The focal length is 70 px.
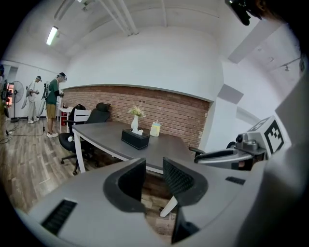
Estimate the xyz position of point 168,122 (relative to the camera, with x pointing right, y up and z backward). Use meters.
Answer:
(0.216, 0.010, -1.165)

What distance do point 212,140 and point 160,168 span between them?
943mm

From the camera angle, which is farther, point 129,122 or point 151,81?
point 129,122

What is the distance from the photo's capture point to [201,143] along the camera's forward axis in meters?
1.039

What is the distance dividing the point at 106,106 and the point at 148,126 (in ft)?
2.792

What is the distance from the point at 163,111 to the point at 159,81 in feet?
1.565

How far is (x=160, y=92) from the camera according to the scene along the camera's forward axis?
1147mm

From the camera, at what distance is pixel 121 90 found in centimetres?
124.0

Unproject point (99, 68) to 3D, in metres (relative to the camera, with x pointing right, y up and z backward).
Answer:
(-1.233, 1.235, -1.154)

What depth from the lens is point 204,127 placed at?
3.545 feet

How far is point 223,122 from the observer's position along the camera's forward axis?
841mm

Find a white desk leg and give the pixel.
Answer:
(167, 207)

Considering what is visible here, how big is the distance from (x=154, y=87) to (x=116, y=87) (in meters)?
0.816

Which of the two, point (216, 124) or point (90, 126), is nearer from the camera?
point (90, 126)

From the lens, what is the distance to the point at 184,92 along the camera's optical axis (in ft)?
3.179

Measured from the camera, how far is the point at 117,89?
125.3 cm

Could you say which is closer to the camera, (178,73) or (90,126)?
(90,126)

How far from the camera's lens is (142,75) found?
3.405 ft
